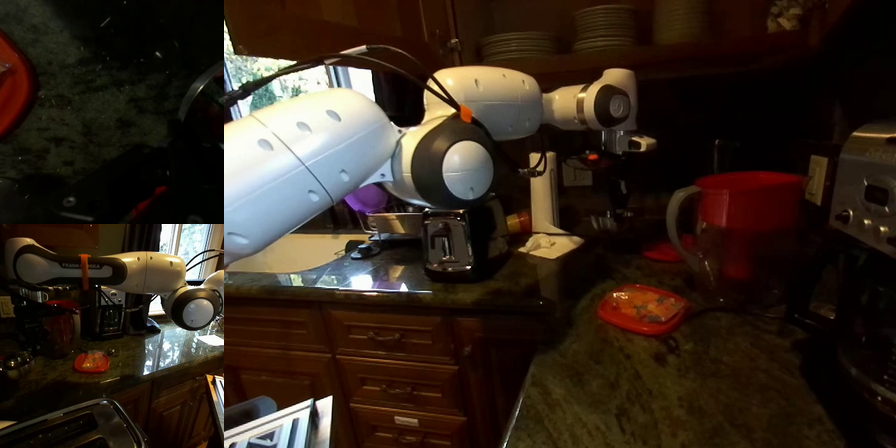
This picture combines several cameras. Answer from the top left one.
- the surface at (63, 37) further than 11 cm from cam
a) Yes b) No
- a
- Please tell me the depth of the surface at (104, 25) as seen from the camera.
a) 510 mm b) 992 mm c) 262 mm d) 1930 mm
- c
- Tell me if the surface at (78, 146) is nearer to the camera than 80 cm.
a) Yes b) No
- a
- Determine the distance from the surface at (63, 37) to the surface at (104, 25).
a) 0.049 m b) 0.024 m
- a
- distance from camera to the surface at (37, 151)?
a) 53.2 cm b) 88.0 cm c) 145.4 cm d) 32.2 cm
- d
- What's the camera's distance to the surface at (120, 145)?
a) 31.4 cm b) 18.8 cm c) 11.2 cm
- a
